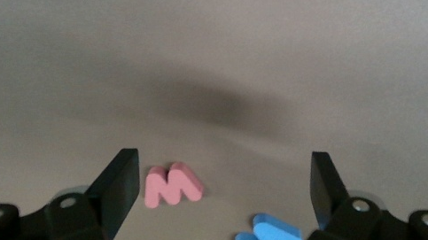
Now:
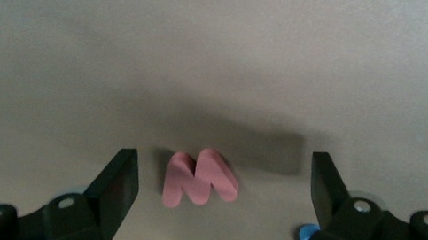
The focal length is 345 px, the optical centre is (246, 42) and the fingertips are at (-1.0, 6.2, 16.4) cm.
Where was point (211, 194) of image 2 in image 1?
[181, 197]
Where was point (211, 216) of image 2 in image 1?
[182, 213]
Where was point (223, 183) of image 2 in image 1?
[190, 188]
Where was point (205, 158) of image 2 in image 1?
[175, 170]
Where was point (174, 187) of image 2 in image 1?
[152, 192]
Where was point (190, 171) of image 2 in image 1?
[164, 180]
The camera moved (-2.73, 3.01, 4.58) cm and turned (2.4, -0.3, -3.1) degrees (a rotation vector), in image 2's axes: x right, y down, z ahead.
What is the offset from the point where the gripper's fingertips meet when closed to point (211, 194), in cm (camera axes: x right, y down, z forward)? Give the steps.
In image 1: (181, 197)
Lens distortion: small
Without the rotation = (181, 197) rotated by (-2.4, 0.3, 3.1) degrees = (173, 211)
Disparity in x = 173 − 211 = -38 px
Pixels from centre = 173 − 246 = -73 px
Depth = (focal length × move right − pixels from centre × move ahead) ÷ disparity = (345 × (-2.73) − (-73) × 4.58) ÷ (-38) = (-941.85 − (-334.34)) ÷ (-38) = -607.51 ÷ (-38) = 16.0 cm
Right of the camera = (x − centre x) × depth ÷ focal length = (211 − 246) × 16.0 ÷ 345 = -1.6 cm
Down from the camera = (y − centre y) × depth ÷ focal length = (194 − 42) × 16.0 ÷ 345 = 7.0 cm
Offset = (right, down, depth) − fingertips = (-1.6, 7.0, 16.0) − (-1.0, 6.2, 16.4) = (-0.6, 0.8, -0.4) cm
If I closed now, would that point be between the fingertips? yes
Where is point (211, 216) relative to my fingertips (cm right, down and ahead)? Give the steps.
In image 1: (182, 213)
Lens distortion: small
Without the rotation = (182, 213) rotated by (-2.4, 0.3, 3.1) degrees = (173, 227)
Disparity in x = 173 − 211 = -38 px
Pixels from centre = 173 − 246 = -73 px
Depth = (focal length × move right − pixels from centre × move ahead) ÷ disparity = (345 × (-2.73) − (-73) × 4.58) ÷ (-38) = (-941.85 − (-334.34)) ÷ (-38) = -607.51 ÷ (-38) = 16.0 cm
Right of the camera = (x − centre x) × depth ÷ focal length = (211 − 246) × 16.0 ÷ 345 = -1.6 cm
Down from the camera = (y − centre y) × depth ÷ focal length = (216 − 42) × 16.0 ÷ 345 = 8.1 cm
Offset = (right, down, depth) − fingertips = (-1.6, 8.1, 16.0) − (-1.0, 6.2, 16.4) = (-0.6, 1.9, -0.4) cm
If I closed now, would that point be between the fingertips? no
